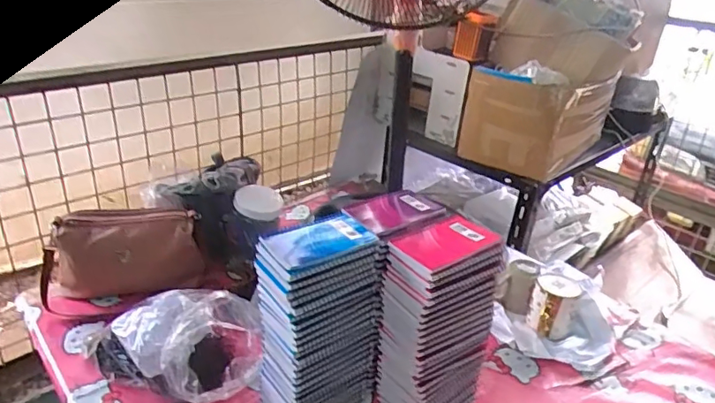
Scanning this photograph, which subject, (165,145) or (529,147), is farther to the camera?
(529,147)

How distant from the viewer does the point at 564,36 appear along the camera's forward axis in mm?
1135

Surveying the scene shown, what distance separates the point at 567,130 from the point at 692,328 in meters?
0.781

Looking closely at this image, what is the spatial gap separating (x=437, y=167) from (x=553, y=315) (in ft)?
2.481

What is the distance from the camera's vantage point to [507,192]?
1713mm

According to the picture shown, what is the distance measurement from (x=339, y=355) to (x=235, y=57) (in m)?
0.667

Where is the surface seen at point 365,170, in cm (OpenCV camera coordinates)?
(2.3, -8.6, 146.5)

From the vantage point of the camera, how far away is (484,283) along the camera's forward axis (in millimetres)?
696

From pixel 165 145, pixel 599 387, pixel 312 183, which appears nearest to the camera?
pixel 599 387

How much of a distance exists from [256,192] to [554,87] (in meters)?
0.647

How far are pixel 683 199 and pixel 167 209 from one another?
1748 mm

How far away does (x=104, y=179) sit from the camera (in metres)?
1.004

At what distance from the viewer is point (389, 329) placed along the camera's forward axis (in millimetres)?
737

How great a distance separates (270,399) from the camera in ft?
2.437

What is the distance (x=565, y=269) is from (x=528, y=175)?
0.815ft

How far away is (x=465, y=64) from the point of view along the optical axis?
48.13 inches

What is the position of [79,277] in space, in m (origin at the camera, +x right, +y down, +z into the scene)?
(-0.492, 0.134, 0.942)

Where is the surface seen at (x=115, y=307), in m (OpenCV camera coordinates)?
(-0.435, 0.191, 0.955)

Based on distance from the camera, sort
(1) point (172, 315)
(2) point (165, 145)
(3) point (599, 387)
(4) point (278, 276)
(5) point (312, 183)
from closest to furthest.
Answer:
(4) point (278, 276)
(1) point (172, 315)
(3) point (599, 387)
(2) point (165, 145)
(5) point (312, 183)

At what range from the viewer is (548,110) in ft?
3.626

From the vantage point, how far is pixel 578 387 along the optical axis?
0.858m

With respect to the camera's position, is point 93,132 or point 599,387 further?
point 93,132

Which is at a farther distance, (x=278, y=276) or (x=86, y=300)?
(x=86, y=300)
